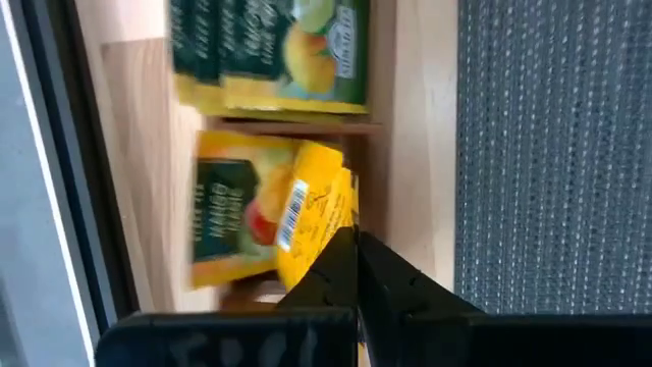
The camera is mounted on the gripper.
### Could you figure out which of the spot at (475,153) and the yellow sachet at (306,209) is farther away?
My answer is the spot at (475,153).

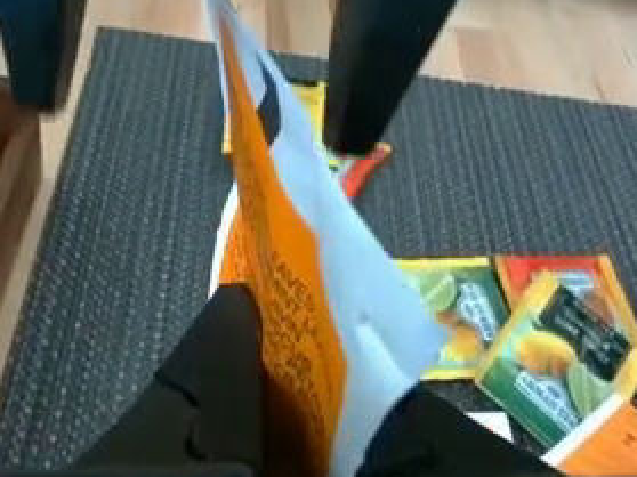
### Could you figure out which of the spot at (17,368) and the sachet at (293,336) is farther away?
My answer is the spot at (17,368).

